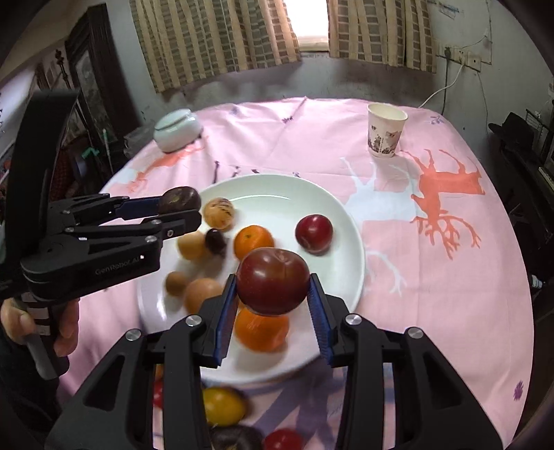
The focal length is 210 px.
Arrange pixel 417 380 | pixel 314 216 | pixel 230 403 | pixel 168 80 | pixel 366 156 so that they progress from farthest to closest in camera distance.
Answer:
pixel 168 80 > pixel 366 156 > pixel 314 216 > pixel 230 403 > pixel 417 380

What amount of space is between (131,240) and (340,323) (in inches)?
4.26

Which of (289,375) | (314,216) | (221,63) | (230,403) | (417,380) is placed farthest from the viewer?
(221,63)

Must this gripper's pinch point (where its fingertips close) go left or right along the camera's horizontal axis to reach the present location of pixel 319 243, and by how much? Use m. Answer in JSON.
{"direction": "right", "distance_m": 0.044}

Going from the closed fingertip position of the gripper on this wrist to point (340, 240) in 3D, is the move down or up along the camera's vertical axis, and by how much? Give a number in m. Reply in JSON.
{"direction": "up", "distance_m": 0.021}

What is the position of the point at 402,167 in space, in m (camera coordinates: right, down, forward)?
(0.210, -0.096, 0.294)

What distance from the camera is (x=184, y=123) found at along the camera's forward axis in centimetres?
46.7

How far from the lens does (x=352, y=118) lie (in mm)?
429

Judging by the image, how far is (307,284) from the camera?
10.8cm

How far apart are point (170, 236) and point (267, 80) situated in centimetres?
109.5

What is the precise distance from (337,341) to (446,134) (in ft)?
1.70

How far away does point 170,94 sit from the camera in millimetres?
1101

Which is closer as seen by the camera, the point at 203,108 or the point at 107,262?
the point at 107,262

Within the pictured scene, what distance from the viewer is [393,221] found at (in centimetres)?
23.6

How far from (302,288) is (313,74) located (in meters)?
1.07

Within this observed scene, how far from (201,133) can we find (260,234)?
0.45 metres

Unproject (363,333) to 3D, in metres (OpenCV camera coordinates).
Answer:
(0.032, 0.039, 0.065)

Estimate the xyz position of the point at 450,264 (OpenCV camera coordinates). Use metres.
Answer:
(0.200, 0.043, 0.178)

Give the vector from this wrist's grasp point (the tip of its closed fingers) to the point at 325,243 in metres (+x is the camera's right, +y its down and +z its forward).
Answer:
(0.051, -0.019, 0.082)

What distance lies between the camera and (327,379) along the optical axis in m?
0.14

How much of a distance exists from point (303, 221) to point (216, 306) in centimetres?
14.7

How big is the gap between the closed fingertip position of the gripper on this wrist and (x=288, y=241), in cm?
12.0

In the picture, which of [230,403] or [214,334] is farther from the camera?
[230,403]

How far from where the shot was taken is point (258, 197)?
289 mm

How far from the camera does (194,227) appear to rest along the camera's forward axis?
6.55 inches

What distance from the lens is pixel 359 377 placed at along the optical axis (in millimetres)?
46

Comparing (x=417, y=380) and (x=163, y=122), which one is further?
(x=163, y=122)
